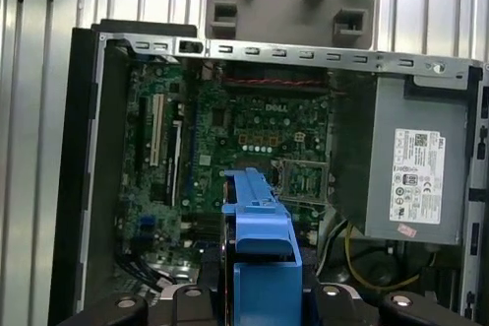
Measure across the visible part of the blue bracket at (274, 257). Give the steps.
Physical size ~ 2.0 cm
Endpoints: (238, 261), (299, 255)
Size in pixels = sqrt((299 - 238)**2 + (261 - 255)**2) = 61 px
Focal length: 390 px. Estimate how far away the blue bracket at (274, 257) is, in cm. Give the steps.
Distance from the camera = focal length * physical size / size in pixels = 390 * 2.0 / 61 = 12.8 cm
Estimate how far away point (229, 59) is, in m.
0.320
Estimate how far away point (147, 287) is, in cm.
42.8
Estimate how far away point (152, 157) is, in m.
0.463
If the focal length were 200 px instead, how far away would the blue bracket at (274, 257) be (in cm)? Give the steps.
Distance from the camera = focal length * physical size / size in pixels = 200 * 2.0 / 61 = 6.6 cm
